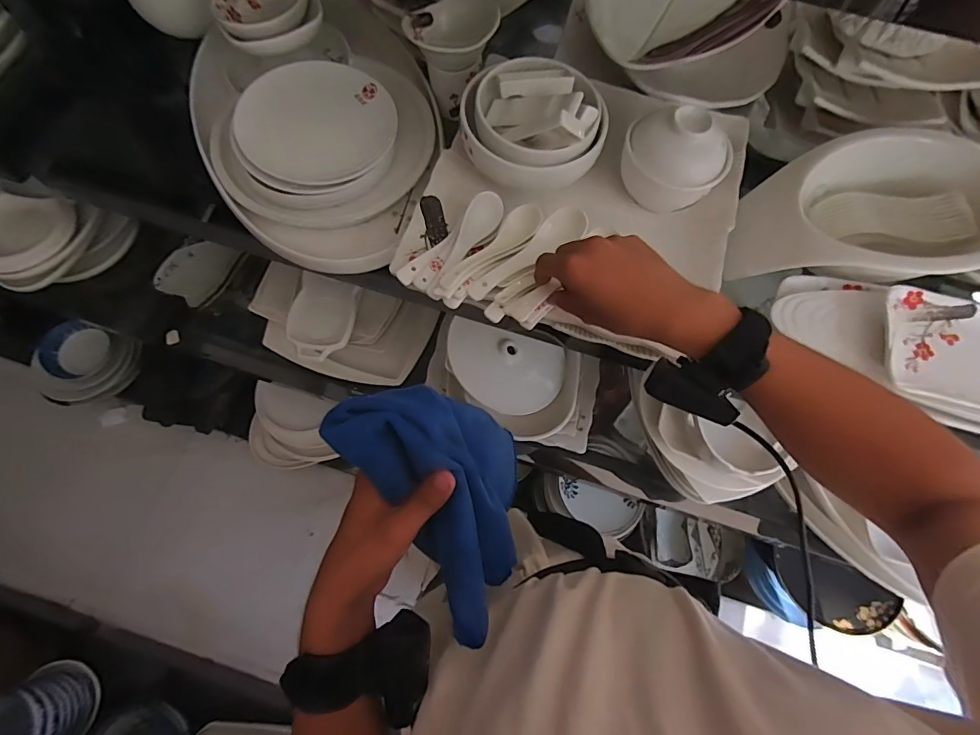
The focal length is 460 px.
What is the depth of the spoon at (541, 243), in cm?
45.2
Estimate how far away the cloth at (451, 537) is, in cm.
32.0
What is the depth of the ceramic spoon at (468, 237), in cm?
46.6
